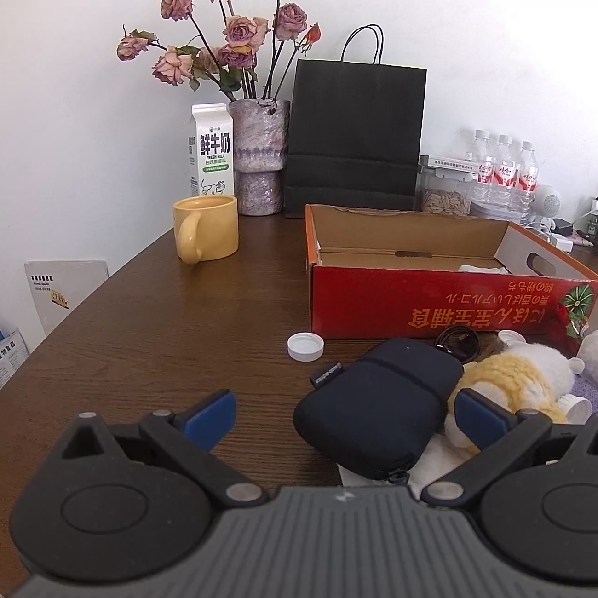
Input: Is the red cardboard box at <384, 275> on the right-hand or left-hand side of the yellow-and-white plush toy in this picture?
Output: Left
Input: Toward which side of the frame must the white cap at <302, 345> be moved to get to the yellow-and-white plush toy? Say left or right.
Output: Right
Input: In the photo, is the navy fabric case at <374, 418> right or left of the yellow mug?
Output: Right
Input: To land on the white cap at <302, 345>, should the yellow mug move up or down on screen?
Output: Down
Input: For reaching the navy fabric case at <374, 418>, does the yellow mug go up or down in the picture?
Output: Down
Input: Given a maximum jaw aperture of 3 inches, is the white cap at <302, 345> narrow enough to be grasped between the jaws? (Y/N)
Output: Y
Input: With respect to the picture, does the red cardboard box at <384, 275> head down or up to reach the navy fabric case at <374, 418>?
Output: Down
